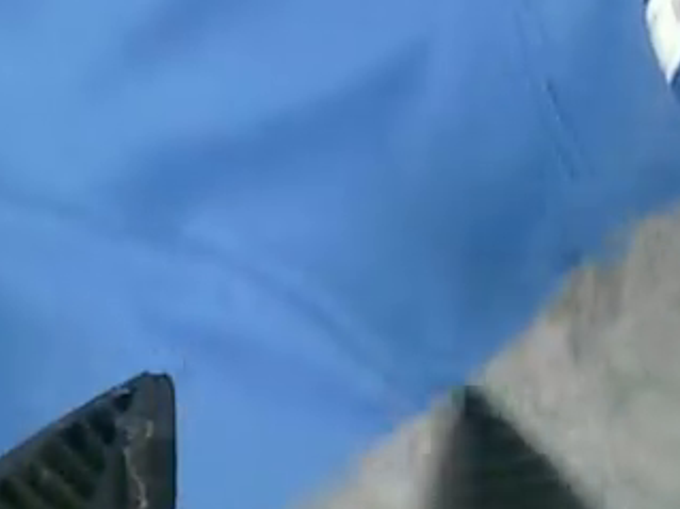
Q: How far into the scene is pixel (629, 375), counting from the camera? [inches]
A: 9.4 inches
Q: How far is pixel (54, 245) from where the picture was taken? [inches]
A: 8.1 inches
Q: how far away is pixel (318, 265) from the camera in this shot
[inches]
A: 8.5 inches
